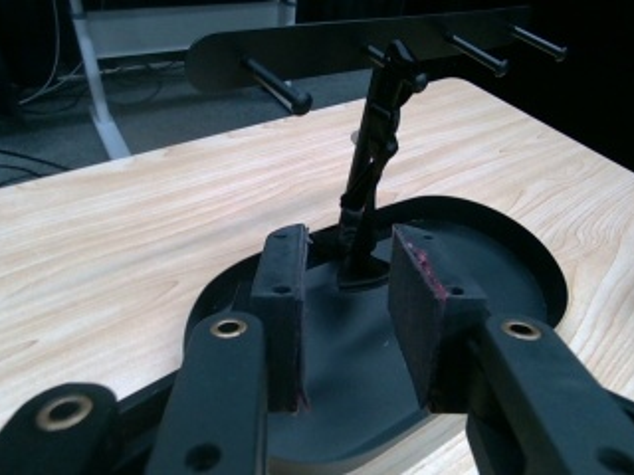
Find the distance between point [82, 238] and the camera. Measure in millimetres. No need to be exact. Leave out the unit.
343
Does the bar @ [353, 46] appear deeper in the image than point [185, 293]?
No.
What's the depth to point [203, 278]? Measure in millimetres. No need to be exact. Leave out the unit.
331
depth of point [2, 280]
Measure in millimetres. No need to be exact. Leave out the unit.
306
What's the distance from my viewpoint to point [454, 26]? Measure in millimetres. No need to be exact. Leave out the unit.
243
Distance of point [189, 169] from the lens? Measure in millimetres. No need to be exact. Leave out the unit.
423
How far does point [203, 278] sit from the bar @ [353, 46]? Measure in millimetres. No need to be exact. Leave out the unit.
205
Depth reading at point [60, 54]? Measure in millimetres. No need to be exact. Leave out the unit.
1617
